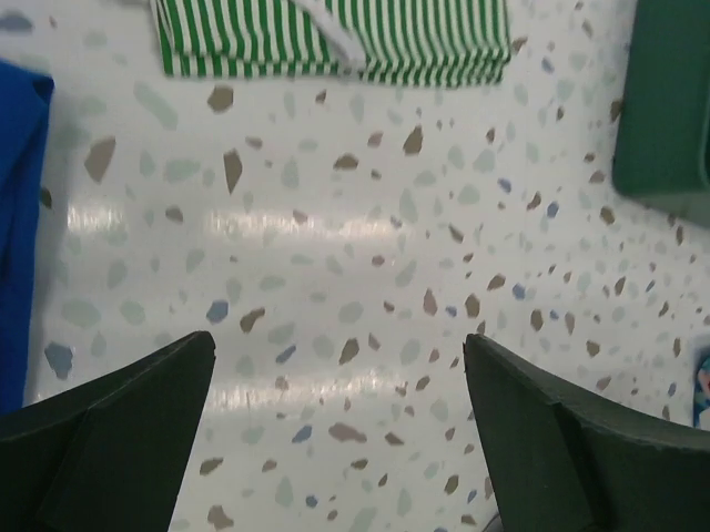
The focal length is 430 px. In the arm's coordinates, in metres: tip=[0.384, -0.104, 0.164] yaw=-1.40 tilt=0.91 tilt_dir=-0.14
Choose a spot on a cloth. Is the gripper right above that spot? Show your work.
Cloth: pixel (26, 91)
Where the gripper would land: (263, 309)
Offset right in the picture ≈ -0.119 m
Offset up in the picture ≈ 0.107 m
Picture right, in the arm's axes = (cos(yaw), sin(yaw)) = (cos(-1.40), sin(-1.40)) = (0.170, -0.985)
Picture up, in the arm's axes = (-sin(yaw), cos(yaw)) = (0.985, 0.170)
Move = offset right × picture right + offset up × picture up = -0.119 × (0.170, -0.985) + 0.107 × (0.985, 0.170) = (0.085, 0.135) m
Target = tip + move = (0.384, -0.104) + (0.085, 0.135) = (0.469, 0.031) m
Distance to move = √(0.085² + 0.135²) = 0.160 m
Lined up (within 0.02 m)? 0.160 ≥ 0.02, so no
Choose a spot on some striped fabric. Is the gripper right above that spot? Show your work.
Striped fabric: pixel (433, 43)
Where the gripper would land: (263, 309)
Offset right in the picture ≈ 0.117 m
Offset up in the picture ≈ 0.193 m
Picture right, in the arm's axes = (cos(yaw), sin(yaw)) = (cos(-1.40), sin(-1.40)) = (0.170, -0.985)
Picture up, in the arm's axes = (-sin(yaw), cos(yaw)) = (0.985, 0.170)
Move = offset right × picture right + offset up × picture up = 0.117 × (0.170, -0.985) + 0.193 × (0.985, 0.170) = (0.210, -0.082) m
Target = tip + move = (0.384, -0.104) + (0.210, -0.082) = (0.594, -0.186) m
Distance to move = √(0.210² + (-0.082)²) = 0.225 m
Lined up (within 0.02 m)? 0.225 ≥ 0.02, so no
